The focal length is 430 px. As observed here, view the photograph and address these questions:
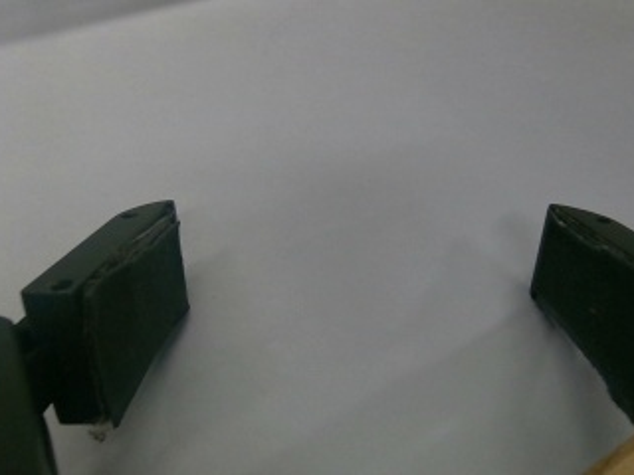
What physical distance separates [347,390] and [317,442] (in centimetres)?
1.2

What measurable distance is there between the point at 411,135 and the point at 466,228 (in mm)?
37

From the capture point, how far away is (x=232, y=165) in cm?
12.6

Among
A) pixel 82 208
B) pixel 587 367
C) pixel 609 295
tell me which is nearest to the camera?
pixel 609 295

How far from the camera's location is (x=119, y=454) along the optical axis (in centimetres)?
8.4

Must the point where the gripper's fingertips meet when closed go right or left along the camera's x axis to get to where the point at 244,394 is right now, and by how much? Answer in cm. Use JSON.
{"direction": "left", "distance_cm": 2.3}

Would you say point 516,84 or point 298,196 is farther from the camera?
point 516,84

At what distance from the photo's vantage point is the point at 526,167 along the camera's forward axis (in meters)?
0.126

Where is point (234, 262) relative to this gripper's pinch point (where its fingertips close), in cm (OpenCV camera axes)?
(-2.9, 1.1, 0.1)

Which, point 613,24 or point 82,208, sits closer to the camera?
point 82,208

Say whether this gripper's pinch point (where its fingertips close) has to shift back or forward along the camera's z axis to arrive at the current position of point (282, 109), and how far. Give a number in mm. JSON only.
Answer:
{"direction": "forward", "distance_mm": 32}

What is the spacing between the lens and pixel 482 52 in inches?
6.21

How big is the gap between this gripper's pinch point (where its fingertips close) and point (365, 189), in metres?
0.017

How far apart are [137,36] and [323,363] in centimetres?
14.1

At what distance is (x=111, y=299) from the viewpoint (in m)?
0.062

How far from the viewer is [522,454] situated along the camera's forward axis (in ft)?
0.274

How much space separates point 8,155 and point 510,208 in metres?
0.146

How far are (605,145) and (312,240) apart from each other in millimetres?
98

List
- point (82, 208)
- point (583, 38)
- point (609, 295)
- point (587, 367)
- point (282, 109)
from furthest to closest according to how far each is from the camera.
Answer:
point (583, 38) → point (282, 109) → point (82, 208) → point (587, 367) → point (609, 295)

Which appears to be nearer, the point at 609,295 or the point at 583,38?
the point at 609,295

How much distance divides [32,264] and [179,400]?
53 millimetres

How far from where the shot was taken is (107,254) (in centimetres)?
6.6

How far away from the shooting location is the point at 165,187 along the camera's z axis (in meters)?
0.122

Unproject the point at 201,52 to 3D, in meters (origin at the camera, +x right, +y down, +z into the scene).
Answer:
(-0.042, -0.067, 0.157)

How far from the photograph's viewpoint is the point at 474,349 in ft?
0.313

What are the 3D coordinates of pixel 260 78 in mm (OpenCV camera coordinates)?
(-19, -55, 149)

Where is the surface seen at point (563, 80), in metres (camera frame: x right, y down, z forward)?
(0.088, -0.056, 0.149)
